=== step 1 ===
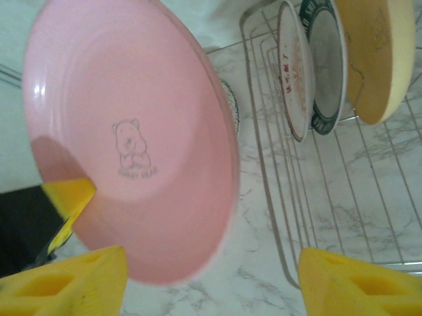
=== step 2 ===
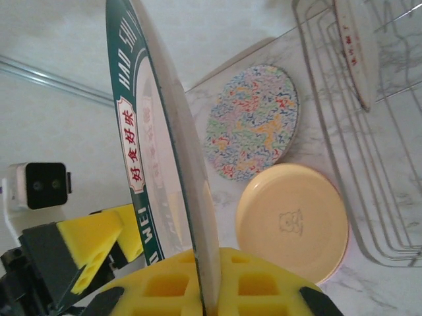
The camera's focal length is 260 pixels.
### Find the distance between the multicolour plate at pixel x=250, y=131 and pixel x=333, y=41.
220mm

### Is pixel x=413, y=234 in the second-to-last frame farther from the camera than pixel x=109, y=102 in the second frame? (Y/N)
N

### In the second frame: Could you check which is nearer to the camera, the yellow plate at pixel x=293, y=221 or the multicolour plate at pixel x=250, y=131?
the yellow plate

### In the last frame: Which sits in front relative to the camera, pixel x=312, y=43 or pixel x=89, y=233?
pixel x=89, y=233

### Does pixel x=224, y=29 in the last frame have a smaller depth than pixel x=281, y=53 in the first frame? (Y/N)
N

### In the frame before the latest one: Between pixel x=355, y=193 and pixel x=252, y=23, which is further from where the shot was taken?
pixel x=252, y=23

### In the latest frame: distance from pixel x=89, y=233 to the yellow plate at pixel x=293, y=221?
349mm

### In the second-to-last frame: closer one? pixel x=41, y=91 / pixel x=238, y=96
pixel x=41, y=91

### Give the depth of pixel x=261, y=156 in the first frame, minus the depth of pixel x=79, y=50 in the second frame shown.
-188mm

